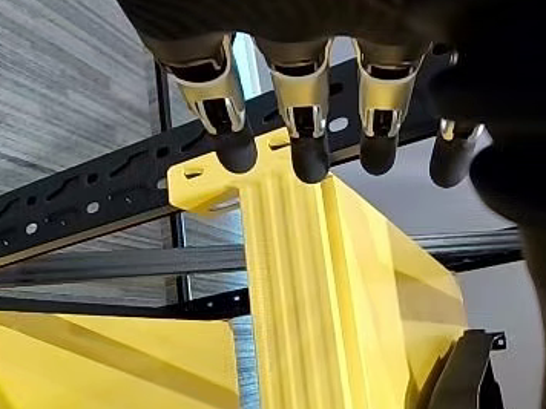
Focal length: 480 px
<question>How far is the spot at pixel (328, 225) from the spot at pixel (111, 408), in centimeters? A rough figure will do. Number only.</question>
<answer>42</answer>
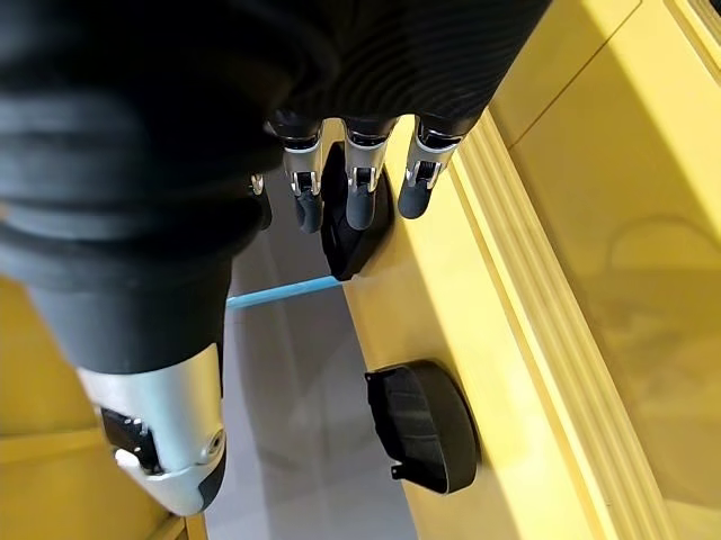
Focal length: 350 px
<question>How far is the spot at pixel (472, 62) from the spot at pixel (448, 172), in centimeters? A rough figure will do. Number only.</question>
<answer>18</answer>
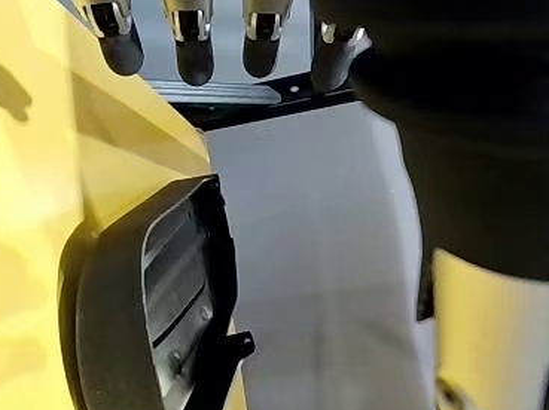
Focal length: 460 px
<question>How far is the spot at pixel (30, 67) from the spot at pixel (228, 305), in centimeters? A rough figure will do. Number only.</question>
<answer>30</answer>
